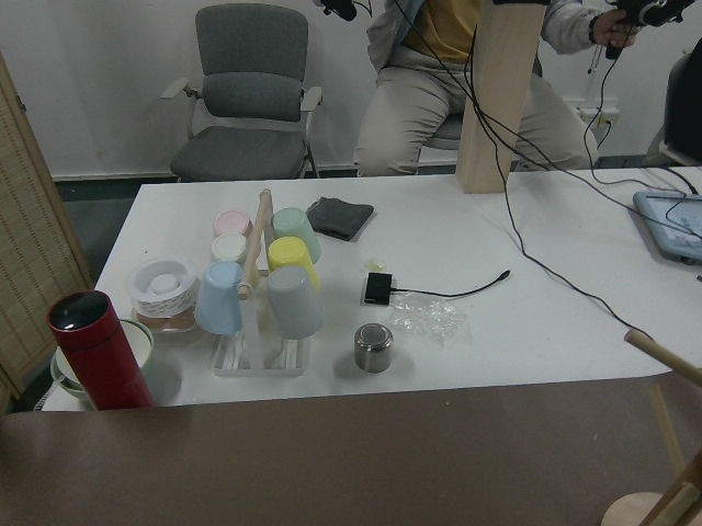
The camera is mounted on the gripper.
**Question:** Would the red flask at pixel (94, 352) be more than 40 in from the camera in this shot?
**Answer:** no

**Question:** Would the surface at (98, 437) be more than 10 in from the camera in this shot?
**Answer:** yes

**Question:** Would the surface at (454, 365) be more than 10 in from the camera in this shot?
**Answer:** yes

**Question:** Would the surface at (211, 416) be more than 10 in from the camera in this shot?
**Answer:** yes

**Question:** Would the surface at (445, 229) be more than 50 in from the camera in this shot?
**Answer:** no

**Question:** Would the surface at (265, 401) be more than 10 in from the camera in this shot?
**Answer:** yes

